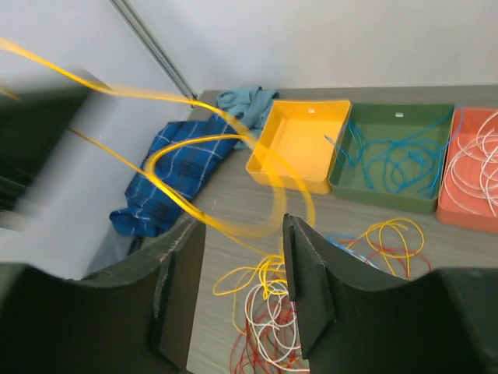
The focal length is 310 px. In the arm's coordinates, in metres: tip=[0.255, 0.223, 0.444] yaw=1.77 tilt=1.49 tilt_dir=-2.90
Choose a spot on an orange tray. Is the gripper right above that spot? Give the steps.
Orange tray: at (450, 213)
Going straight down, the gripper lands at: (362, 342)
Offset right in the picture ≈ 0.170 m
Offset up in the picture ≈ 0.164 m
Picture right, in the arm's axes = (cos(yaw), sin(yaw)) = (cos(1.77), sin(1.77)) = (-0.198, 0.980)
Picture up, in the arm's axes = (-sin(yaw), cos(yaw)) = (-0.980, -0.198)
Move = offset right × picture right + offset up × picture up = 0.170 × (-0.198, 0.980) + 0.164 × (-0.980, -0.198) = (-0.194, 0.134) m
Target = tip + move = (0.255, 0.223) + (-0.194, 0.134) = (0.061, 0.357) m
Distance to move = √((-0.194)² + 0.134²) = 0.236 m
Lined up (within 0.02 m)? 0.236 ≥ 0.02, so no
